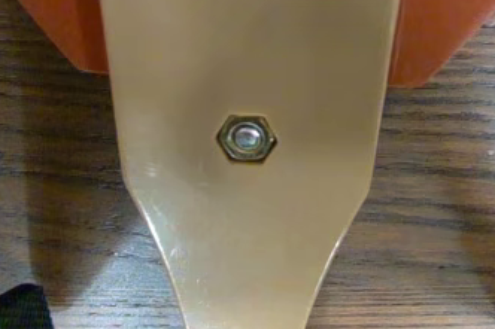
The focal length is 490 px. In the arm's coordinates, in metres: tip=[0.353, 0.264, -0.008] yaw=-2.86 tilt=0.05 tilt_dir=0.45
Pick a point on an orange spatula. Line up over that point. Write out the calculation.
Orange spatula: at (245, 46)
Where the gripper would land: (277, 307)
Gap right in the picture ≈ -0.003 m
Gap up in the picture ≈ 0.057 m
Picture right, in the arm's axes = (cos(yaw), sin(yaw)) = (cos(-2.86), sin(-2.86)) = (-0.961, -0.278)
Picture up, in the arm's axes = (-sin(yaw), cos(yaw)) = (0.278, -0.961)
Move = gap right * picture right + gap up * picture up = -0.003 * (-0.961, -0.278) + 0.057 * (0.278, -0.961) = (0.019, -0.054) m
Goal = tip + move = (0.353, 0.264) + (0.019, -0.054) = (0.372, 0.210) m
Distance to move = sqrt(0.019^2 + (-0.054)^2) = 0.057 m
Lined up before moving (within 0.02 m)? 0.057 >= 0.02, so no
